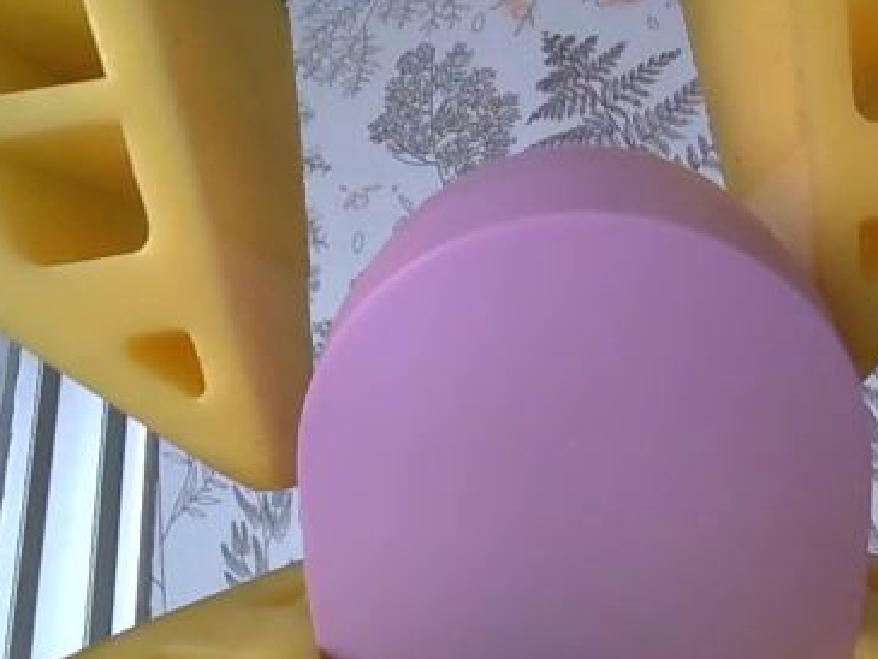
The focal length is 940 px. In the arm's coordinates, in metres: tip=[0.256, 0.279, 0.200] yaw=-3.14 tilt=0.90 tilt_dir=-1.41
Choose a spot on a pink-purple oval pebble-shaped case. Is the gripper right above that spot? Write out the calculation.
Pink-purple oval pebble-shaped case: pixel (588, 467)
Going straight down, the gripper lands at: (581, 597)
Offset right in the image ~ 0.008 m
Offset up in the image ~ 0.005 m
Image right, in the arm's axes = (cos(yaw), sin(yaw)) = (cos(-3.14), sin(-3.14)) = (-1.000, -0.002)
Image up, in the arm's axes = (-sin(yaw), cos(yaw)) = (0.002, -1.000)
Move = offset right * image right + offset up * image up = 0.008 * (-1.000, -0.002) + 0.005 * (0.002, -1.000) = (-0.008, -0.005) m
New position = tip + move = (0.256, 0.279) + (-0.008, -0.005) = (0.248, 0.274) m
Distance to move = sqrt((-0.008)**2 + (-0.005)**2) = 0.009 m
Lined up (within 0.02 m)? 0.009 < 0.02, so yes
